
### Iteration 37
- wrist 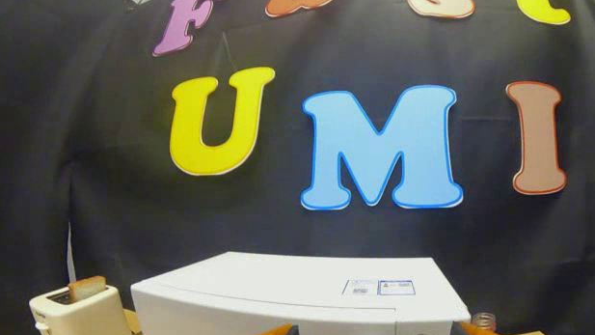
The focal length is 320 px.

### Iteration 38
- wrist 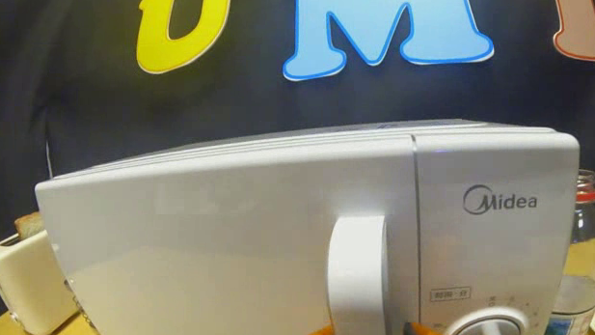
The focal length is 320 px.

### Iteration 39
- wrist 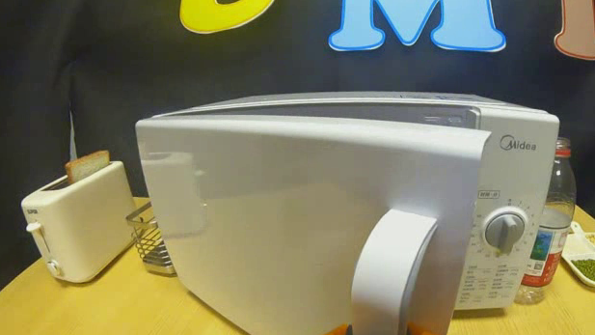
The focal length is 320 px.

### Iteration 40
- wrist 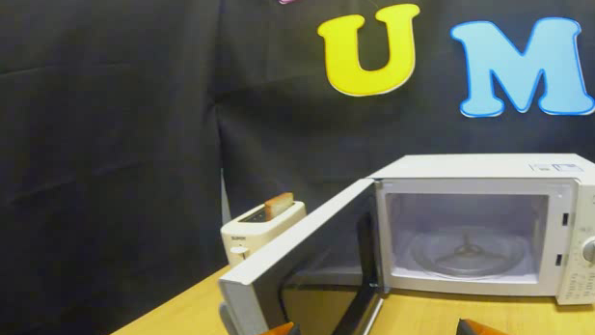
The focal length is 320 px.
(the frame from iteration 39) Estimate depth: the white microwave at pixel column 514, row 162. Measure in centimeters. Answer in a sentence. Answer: The camera's distance to the white microwave at pixel column 514, row 162 comes out to 20.1 cm.
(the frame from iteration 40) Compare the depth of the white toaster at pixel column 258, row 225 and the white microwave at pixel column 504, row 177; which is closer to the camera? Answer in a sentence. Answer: Between the white toaster at pixel column 258, row 225 and the white microwave at pixel column 504, row 177, the lens is nearest to the white microwave.
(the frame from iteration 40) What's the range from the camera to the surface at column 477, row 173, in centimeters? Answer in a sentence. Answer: The z-distance from the camera to the surface at column 477, row 173 is 40.4 cm.
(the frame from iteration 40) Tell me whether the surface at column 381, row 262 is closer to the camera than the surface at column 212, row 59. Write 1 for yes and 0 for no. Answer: 1
